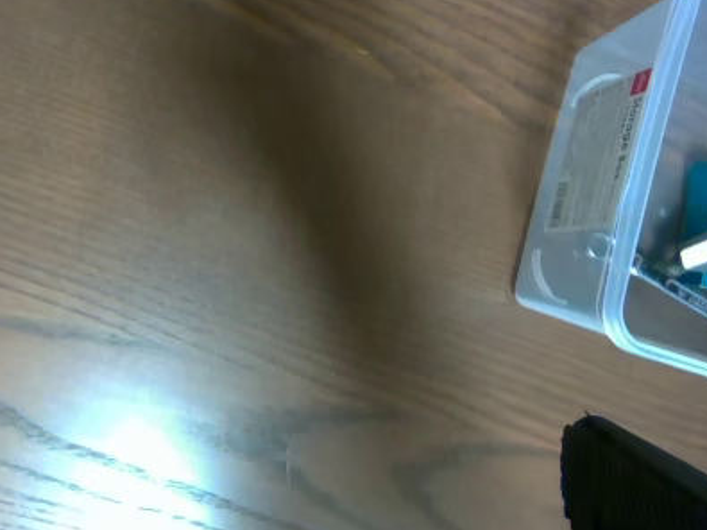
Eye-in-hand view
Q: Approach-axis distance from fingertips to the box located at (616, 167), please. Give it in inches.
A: 7.3 inches
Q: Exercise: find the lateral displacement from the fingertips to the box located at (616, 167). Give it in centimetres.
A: 15.7 centimetres right
